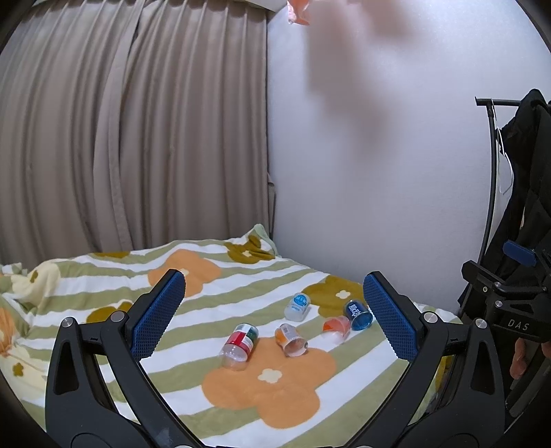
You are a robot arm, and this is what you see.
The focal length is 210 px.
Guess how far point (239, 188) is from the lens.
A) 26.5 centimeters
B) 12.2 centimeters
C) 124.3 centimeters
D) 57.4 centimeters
C
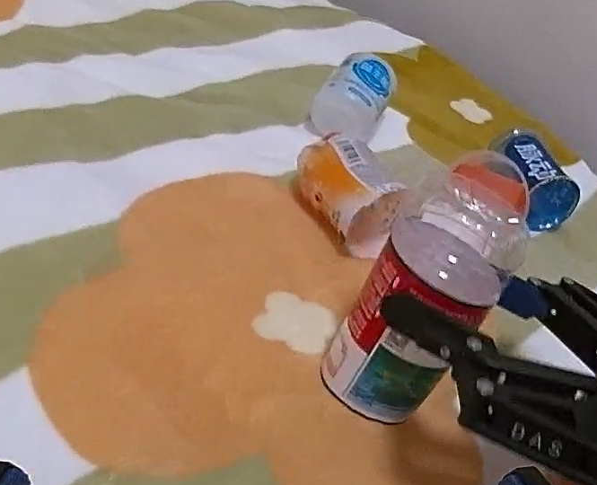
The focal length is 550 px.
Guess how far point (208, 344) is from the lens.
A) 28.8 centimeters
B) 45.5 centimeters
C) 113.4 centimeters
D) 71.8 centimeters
A
